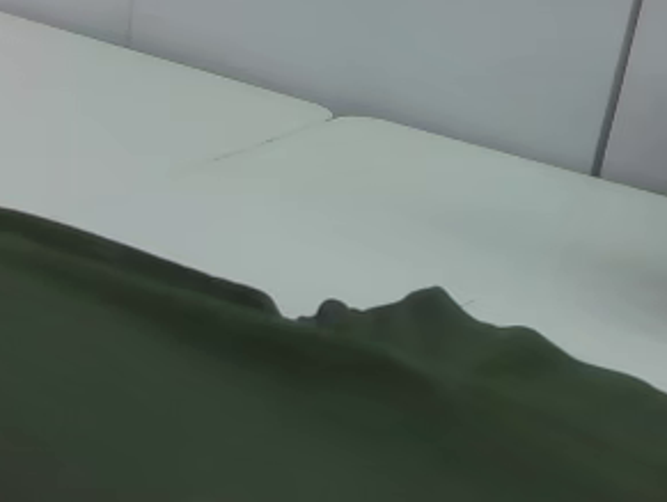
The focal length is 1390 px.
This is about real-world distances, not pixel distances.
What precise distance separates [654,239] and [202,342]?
343 mm

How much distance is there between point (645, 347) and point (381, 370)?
162mm

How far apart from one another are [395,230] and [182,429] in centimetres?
28.5

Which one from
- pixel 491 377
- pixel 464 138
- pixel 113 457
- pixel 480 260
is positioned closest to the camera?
pixel 113 457

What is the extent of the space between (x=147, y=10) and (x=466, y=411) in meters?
0.59

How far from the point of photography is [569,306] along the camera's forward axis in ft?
2.31

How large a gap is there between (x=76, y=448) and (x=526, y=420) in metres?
0.18

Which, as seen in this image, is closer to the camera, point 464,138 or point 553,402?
point 553,402

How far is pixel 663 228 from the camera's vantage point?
2.779 feet

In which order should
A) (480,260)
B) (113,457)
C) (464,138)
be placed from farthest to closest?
(464,138) > (480,260) > (113,457)

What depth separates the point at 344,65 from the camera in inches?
39.04

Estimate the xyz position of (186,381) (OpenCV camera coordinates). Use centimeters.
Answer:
(-5.8, 5.2, 54.8)

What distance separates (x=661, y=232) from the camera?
2.760 feet

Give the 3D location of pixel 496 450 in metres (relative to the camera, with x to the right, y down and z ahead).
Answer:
(0.061, 0.075, 0.531)

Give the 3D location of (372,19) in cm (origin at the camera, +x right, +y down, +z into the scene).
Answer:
(2.7, -16.1, 97.3)

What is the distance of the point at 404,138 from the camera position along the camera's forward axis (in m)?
0.95

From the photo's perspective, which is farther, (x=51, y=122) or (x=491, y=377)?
(x=51, y=122)

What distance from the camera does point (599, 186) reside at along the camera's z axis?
35.76 inches

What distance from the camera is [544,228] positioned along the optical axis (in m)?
0.81

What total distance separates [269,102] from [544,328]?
370 mm

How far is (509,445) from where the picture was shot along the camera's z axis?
53.6 centimetres

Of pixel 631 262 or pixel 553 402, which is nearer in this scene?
pixel 553 402

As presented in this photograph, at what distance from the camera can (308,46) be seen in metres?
1.00
